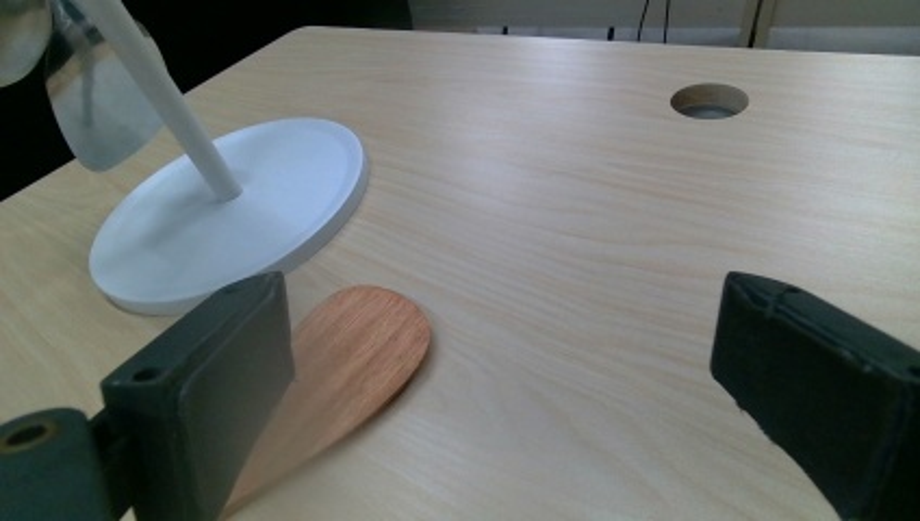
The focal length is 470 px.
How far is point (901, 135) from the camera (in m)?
0.267
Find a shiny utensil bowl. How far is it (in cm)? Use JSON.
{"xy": [92, 103], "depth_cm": 29.8}
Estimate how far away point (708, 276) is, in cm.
22.8
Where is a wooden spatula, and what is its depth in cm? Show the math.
Position in the image: (348, 370)
Edges: (252, 455), (407, 300)
Span in pixels = sqrt((407 - 252)^2 + (455 - 300)^2) = 219 px
Real span ≈ 9.9 cm
Depth = focal length * real span / span in pixels = 470 * 9.9 / 219 = 21.2 cm
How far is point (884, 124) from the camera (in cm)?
27.6
